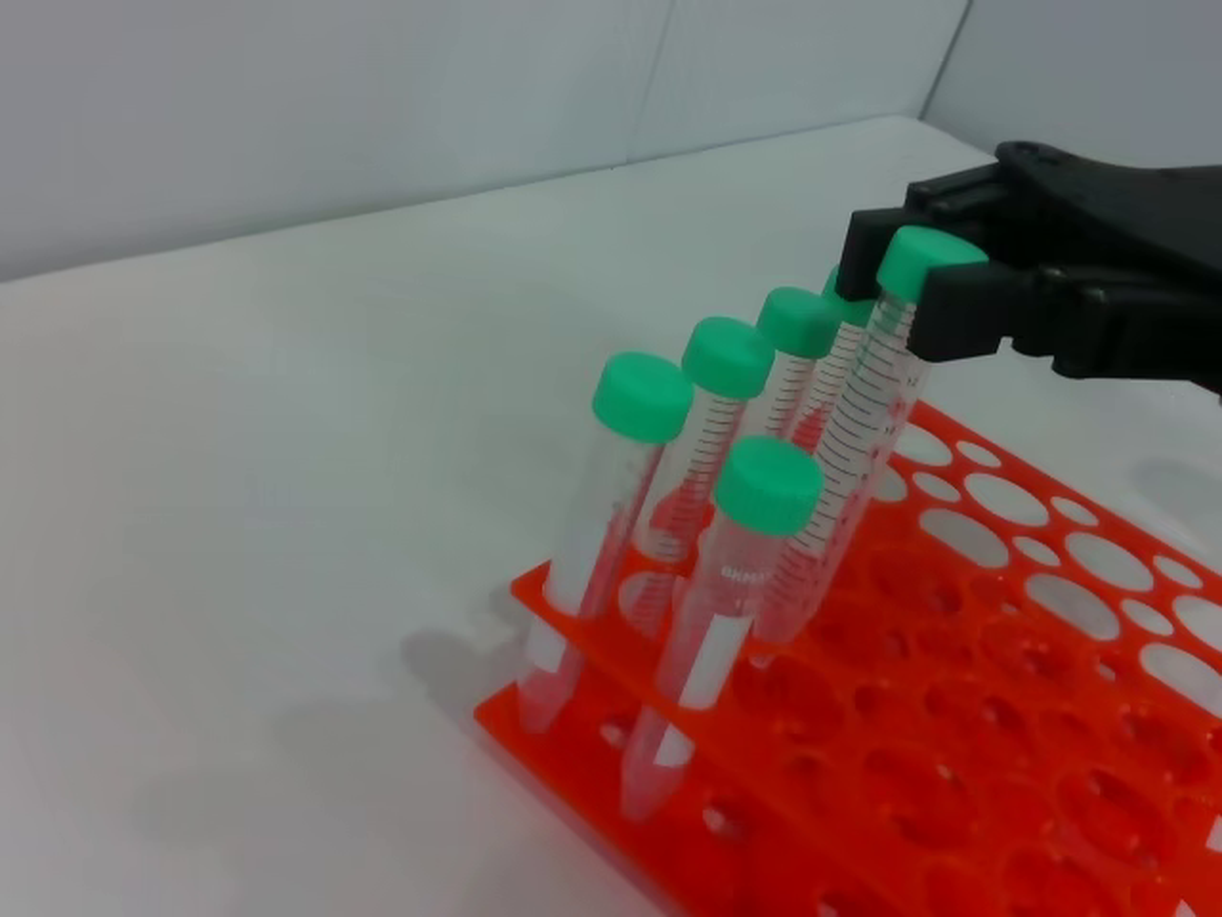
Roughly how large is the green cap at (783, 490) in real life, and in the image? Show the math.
Physical size: about 1.8 cm
Endpoints: (724, 469), (816, 503)
Apparent size = sqrt((816 - 724)^2 + (503 - 469)^2) = 98 px
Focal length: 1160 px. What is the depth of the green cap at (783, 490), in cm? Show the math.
Distance = focal length * physical size / apparent size = 1160 * 1.8 / 98 = 21.3 cm
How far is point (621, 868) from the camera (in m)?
0.279
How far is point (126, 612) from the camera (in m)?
0.299
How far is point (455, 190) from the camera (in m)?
0.583
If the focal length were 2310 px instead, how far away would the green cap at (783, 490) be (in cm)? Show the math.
Distance = focal length * physical size / apparent size = 2310 * 1.8 / 98 = 42.4 cm
